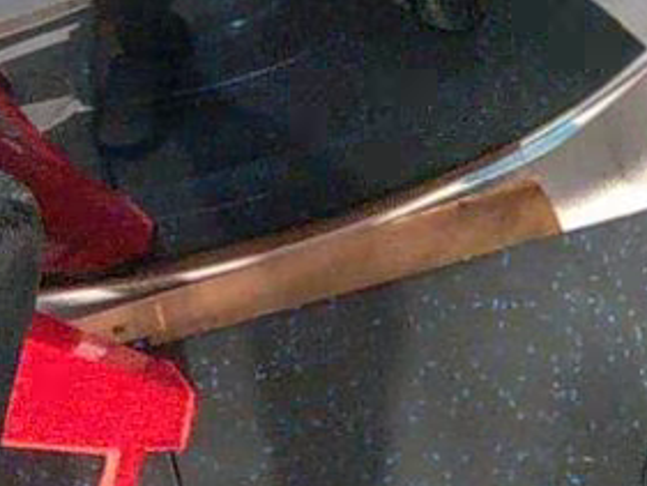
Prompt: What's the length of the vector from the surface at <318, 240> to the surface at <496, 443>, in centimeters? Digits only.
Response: 18.8

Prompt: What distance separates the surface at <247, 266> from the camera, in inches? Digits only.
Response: 26.4

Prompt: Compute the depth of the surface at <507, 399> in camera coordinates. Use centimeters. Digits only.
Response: 68.4

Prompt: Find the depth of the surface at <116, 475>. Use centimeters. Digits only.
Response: 53.0

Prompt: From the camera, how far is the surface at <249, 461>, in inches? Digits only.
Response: 26.2

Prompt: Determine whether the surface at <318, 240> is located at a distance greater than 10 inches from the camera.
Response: Yes

